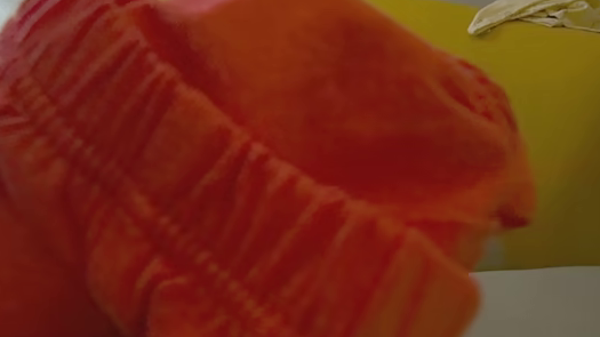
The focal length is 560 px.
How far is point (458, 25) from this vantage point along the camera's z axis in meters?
1.15

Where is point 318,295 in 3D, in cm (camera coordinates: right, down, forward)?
(0.2, 1.4, 6.5)

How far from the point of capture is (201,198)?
0.07 meters

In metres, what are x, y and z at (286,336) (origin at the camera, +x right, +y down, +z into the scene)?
(-0.002, 0.019, 0.064)

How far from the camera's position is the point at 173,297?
6.6cm

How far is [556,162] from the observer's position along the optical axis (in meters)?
0.96

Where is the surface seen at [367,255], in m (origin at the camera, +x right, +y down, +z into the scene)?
(0.007, 0.010, 0.066)

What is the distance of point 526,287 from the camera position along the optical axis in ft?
2.34

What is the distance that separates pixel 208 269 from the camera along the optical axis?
0.219 feet

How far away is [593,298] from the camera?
72.8 centimetres

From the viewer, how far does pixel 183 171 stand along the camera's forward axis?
0.228 feet

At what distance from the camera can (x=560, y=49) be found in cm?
101.3
